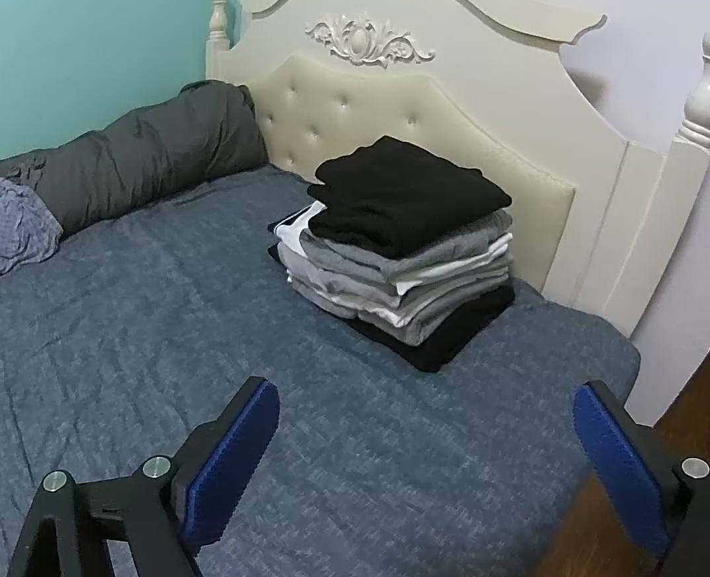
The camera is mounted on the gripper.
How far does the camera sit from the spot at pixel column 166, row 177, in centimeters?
95.1

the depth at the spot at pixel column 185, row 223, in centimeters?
91.6

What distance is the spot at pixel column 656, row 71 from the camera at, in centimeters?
46.5

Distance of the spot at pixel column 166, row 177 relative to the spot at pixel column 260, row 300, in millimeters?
503

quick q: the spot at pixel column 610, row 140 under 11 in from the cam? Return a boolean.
false

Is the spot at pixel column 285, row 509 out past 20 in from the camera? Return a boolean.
false

